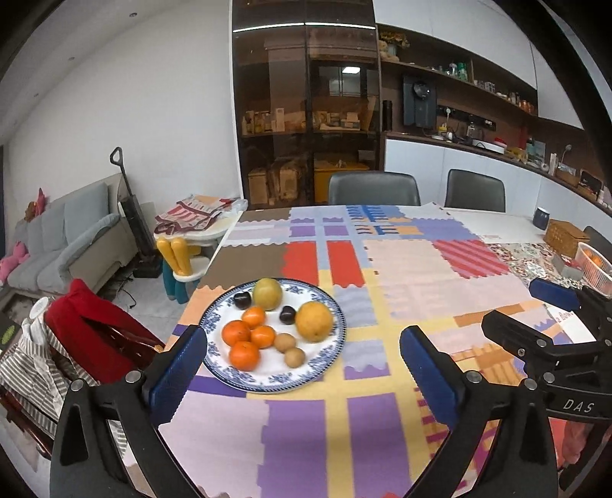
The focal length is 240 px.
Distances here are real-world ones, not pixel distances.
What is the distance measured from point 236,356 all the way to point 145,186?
6.553 feet

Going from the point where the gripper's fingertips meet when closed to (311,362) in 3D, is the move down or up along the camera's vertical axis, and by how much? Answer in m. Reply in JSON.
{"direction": "down", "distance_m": 0.096}

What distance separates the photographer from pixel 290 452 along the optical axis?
18.8 cm

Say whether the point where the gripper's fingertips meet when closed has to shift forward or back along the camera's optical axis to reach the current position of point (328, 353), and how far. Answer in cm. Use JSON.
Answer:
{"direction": "forward", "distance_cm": 16.0}

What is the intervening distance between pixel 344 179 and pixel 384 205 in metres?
0.175

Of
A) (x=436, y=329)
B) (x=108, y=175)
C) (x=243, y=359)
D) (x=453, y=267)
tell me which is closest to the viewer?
(x=243, y=359)

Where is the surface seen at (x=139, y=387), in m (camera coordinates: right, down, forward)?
(-0.058, 0.045, 0.060)

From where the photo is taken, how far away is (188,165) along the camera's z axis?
61.59 inches

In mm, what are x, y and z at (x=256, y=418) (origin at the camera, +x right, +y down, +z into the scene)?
(-54, 182, 223)

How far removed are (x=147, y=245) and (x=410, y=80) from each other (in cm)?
246.3

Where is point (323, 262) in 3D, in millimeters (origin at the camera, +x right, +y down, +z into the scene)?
(42, 5, 496)

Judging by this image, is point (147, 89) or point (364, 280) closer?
point (364, 280)

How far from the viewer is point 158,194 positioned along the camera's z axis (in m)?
1.661

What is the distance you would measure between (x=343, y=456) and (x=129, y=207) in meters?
2.024

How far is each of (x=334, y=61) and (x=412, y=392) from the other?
1.561 m

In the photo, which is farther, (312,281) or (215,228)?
(215,228)

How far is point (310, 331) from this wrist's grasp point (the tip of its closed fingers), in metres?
0.178

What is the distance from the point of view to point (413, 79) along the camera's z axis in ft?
3.845

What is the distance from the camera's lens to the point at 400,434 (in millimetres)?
193

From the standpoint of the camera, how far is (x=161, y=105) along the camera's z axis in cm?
127.9

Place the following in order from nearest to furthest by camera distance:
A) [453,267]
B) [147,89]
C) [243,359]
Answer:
[243,359] → [453,267] → [147,89]

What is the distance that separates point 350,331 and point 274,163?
52.07 inches

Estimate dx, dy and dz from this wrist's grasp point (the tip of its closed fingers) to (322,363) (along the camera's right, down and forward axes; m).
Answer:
(0.024, 0.095, 0.147)

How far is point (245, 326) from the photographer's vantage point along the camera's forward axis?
30.9 centimetres

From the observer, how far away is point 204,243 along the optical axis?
1277 millimetres

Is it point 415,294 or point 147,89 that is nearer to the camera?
point 415,294

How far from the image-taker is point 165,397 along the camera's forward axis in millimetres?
65
